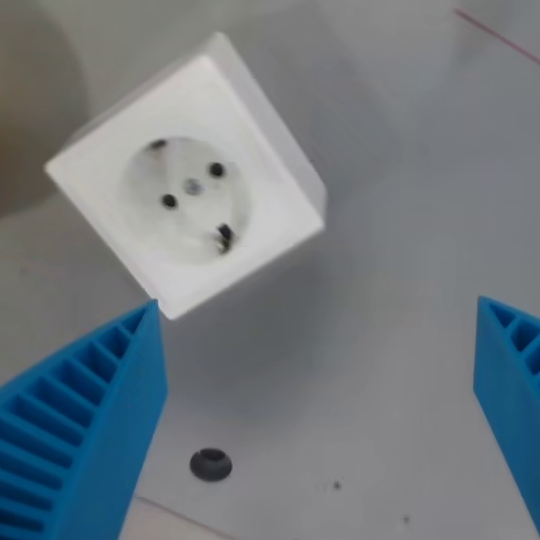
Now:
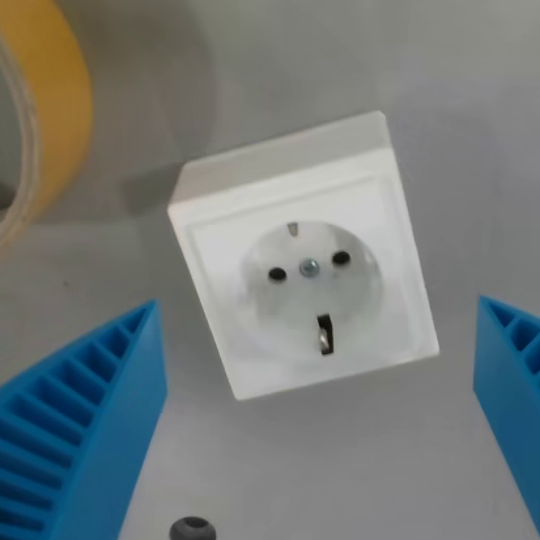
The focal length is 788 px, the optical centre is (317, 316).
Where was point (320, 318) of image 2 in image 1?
[220, 229]
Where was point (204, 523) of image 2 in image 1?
[221, 455]
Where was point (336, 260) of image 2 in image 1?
[214, 173]
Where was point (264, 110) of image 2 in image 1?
[125, 65]
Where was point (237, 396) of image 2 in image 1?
[167, 316]
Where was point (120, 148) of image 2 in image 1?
[21, 139]
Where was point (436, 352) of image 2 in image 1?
[321, 226]
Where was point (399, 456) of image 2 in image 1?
[363, 342]
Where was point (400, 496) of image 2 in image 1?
[378, 378]
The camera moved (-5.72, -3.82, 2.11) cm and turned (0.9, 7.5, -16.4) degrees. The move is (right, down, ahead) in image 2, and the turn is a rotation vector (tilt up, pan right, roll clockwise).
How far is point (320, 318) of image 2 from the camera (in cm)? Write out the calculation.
Same point in image 1: (220, 229)
Lens distortion: small
Without the rotation = (220, 229) rotated by (-0.9, -7.5, 16.4) degrees = (142, 200)
Disparity in x = 142 − 320 = -178 px
Pixels from centre = 142 − 317 = -175 px
Depth = (focal length × move right − pixels from centre × move ahead) / disparity = (788 × (-5.72) − (-175) × 2.11) / (-178) = (-4507.36 − (-369.25)) / (-178) = -4138.11 / (-178) = 23.2 cm
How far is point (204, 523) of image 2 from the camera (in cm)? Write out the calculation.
Same point in image 1: (221, 455)
Lens distortion: small
Without the rotation = (221, 455) rotated by (-0.9, -7.5, 16.4) degrees = (76, 423)
Disparity in x = 76 − 204 = -128 px
Pixels from centre = 76 − 317 = -241 px
Depth = (focal length × move right − pixels from centre × move ahead) / disparity = (788 × (-5.72) − (-241) × 2.11) / (-128) = (-4507.36 − (-508.51)) / (-128) = -3998.85 / (-128) = 31.2 cm
